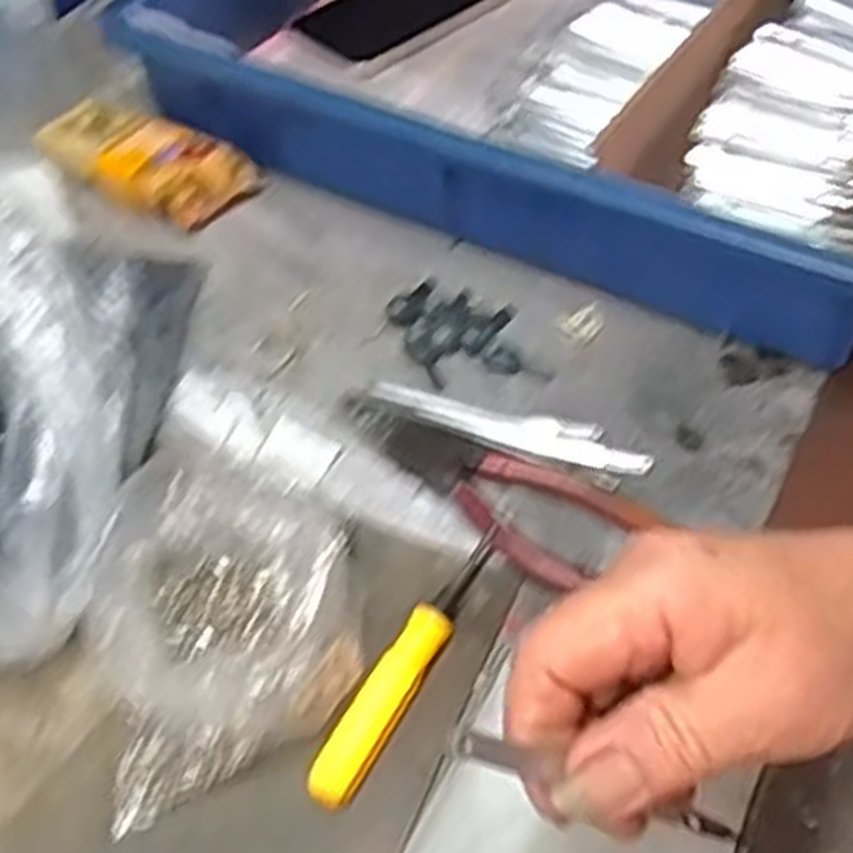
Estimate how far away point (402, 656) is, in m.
0.381
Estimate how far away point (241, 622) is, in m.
0.348
